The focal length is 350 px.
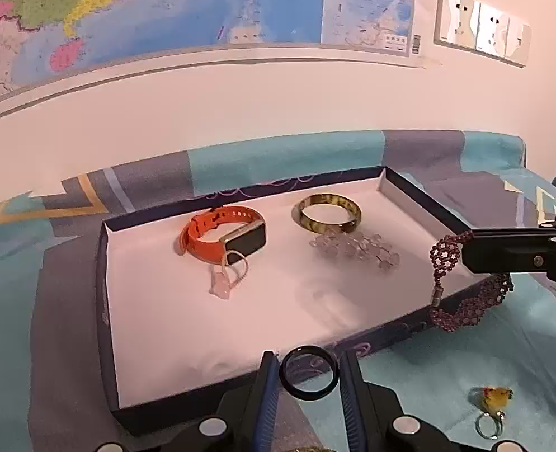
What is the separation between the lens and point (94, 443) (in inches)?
5.67

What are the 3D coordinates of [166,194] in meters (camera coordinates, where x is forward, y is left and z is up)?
(0.365, 0.122, 0.036)

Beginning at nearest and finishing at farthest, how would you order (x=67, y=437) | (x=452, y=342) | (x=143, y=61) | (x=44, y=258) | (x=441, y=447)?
(x=441, y=447) → (x=67, y=437) → (x=452, y=342) → (x=44, y=258) → (x=143, y=61)

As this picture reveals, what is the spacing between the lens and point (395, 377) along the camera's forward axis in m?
0.186

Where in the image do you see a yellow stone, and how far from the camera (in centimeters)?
[491,405], 15.5 centimeters

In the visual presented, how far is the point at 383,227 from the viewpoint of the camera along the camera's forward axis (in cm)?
32.1

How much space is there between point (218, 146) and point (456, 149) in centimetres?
37.3

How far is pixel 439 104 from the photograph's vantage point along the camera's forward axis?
0.466 meters

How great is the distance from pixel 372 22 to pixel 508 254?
14.10 inches

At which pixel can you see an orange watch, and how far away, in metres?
(226, 238), 0.260 metres

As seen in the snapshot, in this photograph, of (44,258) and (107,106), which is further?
(107,106)

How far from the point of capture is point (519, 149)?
0.550m

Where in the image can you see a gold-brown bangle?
(327, 211)

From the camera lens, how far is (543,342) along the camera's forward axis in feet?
0.650

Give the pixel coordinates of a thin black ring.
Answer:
(310,373)

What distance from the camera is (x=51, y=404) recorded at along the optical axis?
0.160m

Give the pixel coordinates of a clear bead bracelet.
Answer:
(355, 249)

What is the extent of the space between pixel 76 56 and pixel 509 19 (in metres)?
0.630

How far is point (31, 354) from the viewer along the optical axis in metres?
0.189

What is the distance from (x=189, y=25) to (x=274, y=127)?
15.9cm

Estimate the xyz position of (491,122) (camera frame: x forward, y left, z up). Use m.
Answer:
(0.526, -0.385, 0.205)

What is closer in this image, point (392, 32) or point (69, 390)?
point (69, 390)
